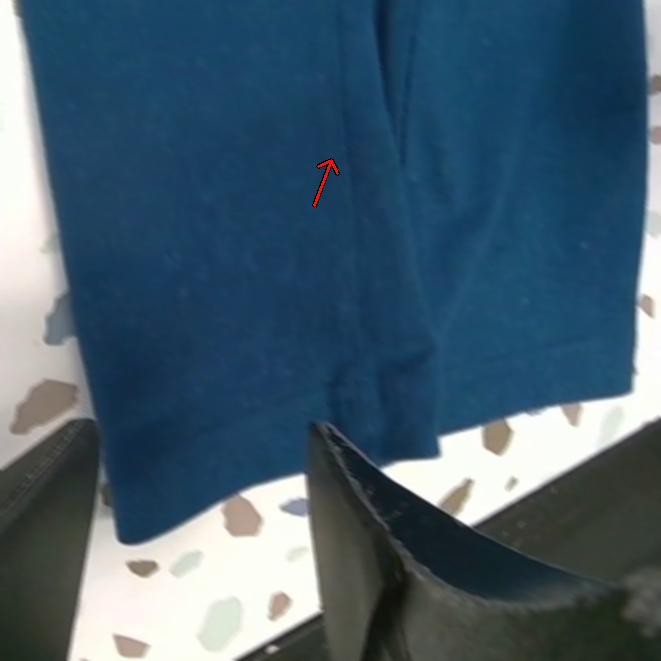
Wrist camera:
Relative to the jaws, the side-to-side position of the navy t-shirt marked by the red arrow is 4 cm to the right.
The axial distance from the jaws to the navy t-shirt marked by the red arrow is 9 cm.
